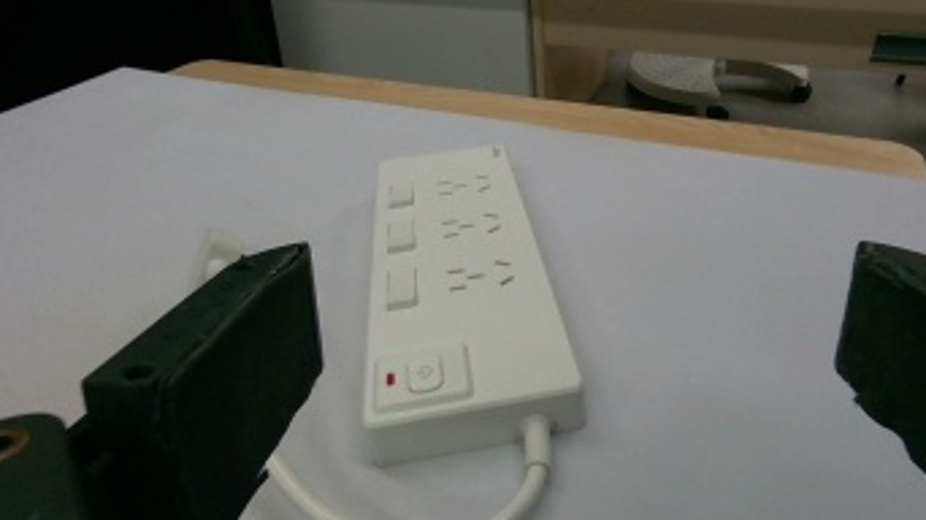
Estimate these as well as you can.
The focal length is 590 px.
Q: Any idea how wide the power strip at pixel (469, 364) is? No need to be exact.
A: I'd estimate 83 mm.
